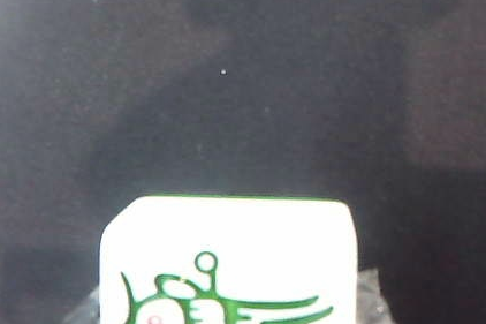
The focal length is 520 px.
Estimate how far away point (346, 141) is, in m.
0.156
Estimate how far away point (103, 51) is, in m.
0.175
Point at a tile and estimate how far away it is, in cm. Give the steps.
Position in the image: (226, 286)
Endpoints: (99, 284), (356, 284)
Apparent size = 356 - 99 = 257 px
Real size ~ 4.4 cm
Distance = focal length * real size / apparent size = 520 * 4.4 / 257 = 8.9 cm
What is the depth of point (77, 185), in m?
0.168
